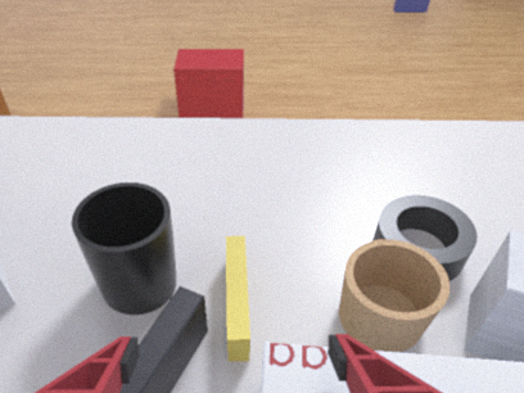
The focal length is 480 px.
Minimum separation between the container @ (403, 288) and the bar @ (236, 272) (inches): 1.8
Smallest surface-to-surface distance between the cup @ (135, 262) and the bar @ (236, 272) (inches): 1.0
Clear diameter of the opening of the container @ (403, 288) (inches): 1.5
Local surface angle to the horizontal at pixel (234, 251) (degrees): 0
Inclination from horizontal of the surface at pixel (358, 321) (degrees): 86
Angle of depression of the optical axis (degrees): 43
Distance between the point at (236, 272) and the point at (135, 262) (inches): 2.0
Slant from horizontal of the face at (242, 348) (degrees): 90
